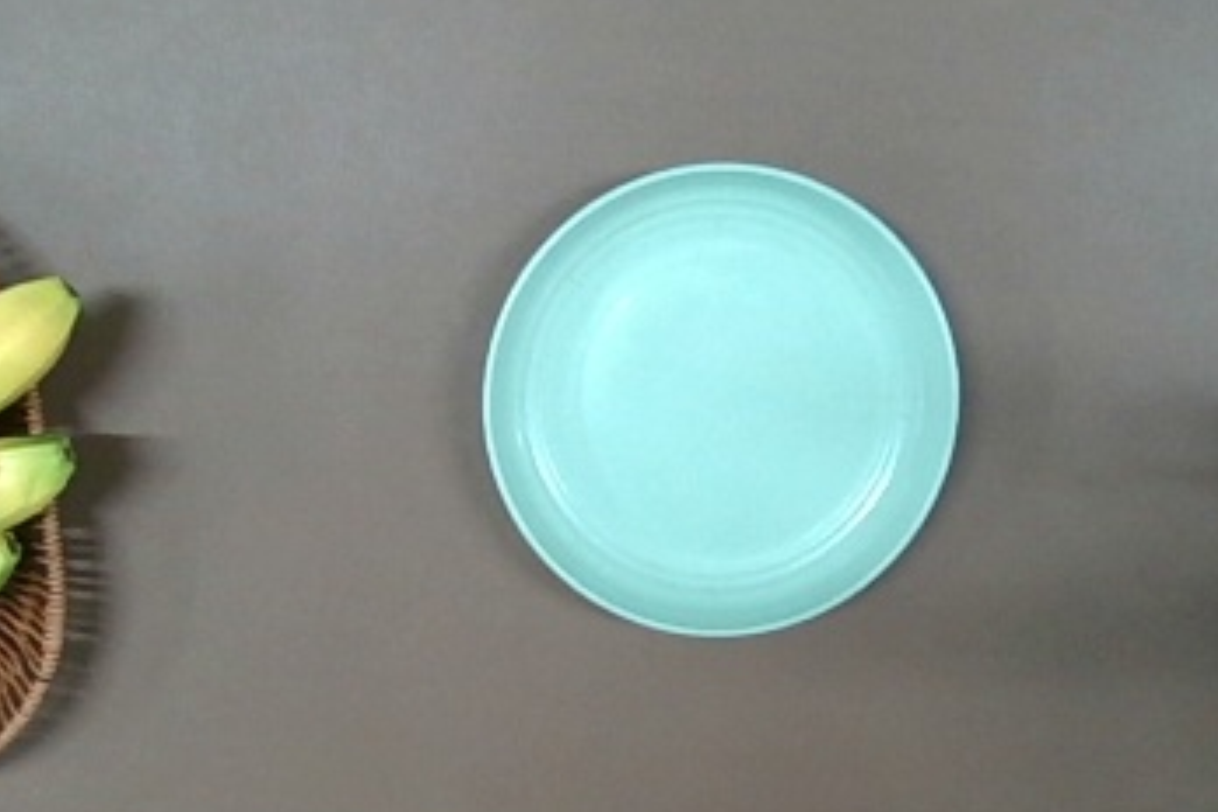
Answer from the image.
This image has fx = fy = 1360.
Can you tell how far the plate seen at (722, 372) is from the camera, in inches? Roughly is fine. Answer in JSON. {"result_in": 23}
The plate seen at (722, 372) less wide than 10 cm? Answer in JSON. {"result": false}
